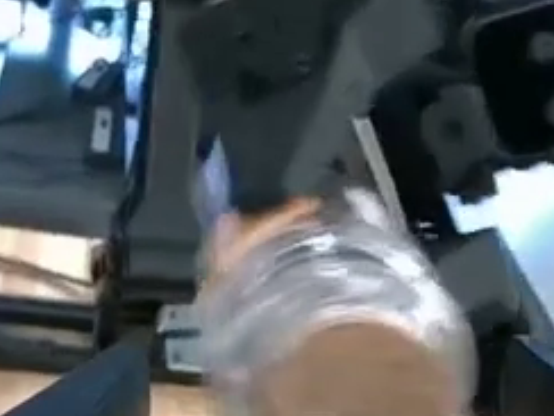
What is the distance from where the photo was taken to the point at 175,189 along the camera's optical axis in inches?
22.39

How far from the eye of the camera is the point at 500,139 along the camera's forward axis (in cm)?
21.6

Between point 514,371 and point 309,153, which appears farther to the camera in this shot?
point 309,153

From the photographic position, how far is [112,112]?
7.900 ft

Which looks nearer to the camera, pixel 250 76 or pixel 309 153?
pixel 309 153

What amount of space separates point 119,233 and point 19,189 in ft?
4.931

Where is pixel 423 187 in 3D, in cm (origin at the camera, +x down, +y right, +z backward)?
(-0.6, 4.2, -21.2)

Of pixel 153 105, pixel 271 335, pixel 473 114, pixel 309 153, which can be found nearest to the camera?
pixel 271 335

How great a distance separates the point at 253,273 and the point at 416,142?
0.116m

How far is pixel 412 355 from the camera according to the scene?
0.099 metres

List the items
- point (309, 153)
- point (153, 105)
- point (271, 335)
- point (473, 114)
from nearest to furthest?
1. point (271, 335)
2. point (309, 153)
3. point (473, 114)
4. point (153, 105)

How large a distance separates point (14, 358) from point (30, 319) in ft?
0.154

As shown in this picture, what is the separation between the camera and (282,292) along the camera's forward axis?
0.100m

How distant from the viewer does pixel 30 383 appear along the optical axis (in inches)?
24.36

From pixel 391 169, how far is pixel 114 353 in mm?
128

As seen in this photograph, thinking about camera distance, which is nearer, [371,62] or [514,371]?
[514,371]

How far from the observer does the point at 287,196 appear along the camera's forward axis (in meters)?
0.127

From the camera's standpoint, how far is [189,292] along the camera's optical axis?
0.590 metres

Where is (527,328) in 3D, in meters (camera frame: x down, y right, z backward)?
(0.034, 0.071, -0.207)

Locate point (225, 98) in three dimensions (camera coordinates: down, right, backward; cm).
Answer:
(-2.4, -1.1, -16.6)

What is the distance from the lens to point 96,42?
2.724 metres

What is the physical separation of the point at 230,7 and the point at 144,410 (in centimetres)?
10.8
